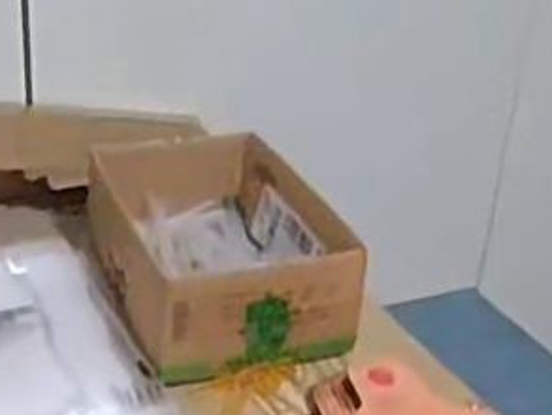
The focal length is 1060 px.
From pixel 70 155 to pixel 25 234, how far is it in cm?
6.6

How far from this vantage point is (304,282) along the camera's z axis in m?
0.607

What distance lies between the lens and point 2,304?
0.648 m

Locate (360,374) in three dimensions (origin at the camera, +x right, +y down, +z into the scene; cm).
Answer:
(4.8, 9.6, 60.9)

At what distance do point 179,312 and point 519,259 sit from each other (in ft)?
4.056

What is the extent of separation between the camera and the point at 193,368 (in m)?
0.594

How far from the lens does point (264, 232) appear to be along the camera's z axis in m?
0.739

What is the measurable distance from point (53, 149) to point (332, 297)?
24.8 centimetres

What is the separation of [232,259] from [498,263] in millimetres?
1098

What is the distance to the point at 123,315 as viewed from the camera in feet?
2.153

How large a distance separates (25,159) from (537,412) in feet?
1.264

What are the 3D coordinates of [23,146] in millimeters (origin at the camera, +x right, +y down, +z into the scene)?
(-176, -43, 737)

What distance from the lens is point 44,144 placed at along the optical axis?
0.743 m

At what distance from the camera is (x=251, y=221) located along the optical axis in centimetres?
75.1

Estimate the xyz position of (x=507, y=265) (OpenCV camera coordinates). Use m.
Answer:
(0.374, 0.093, 1.738)

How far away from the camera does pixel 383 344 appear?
65.6 cm

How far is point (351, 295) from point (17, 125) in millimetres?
272

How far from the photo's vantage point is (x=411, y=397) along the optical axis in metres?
0.600

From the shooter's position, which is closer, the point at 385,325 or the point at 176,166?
the point at 385,325
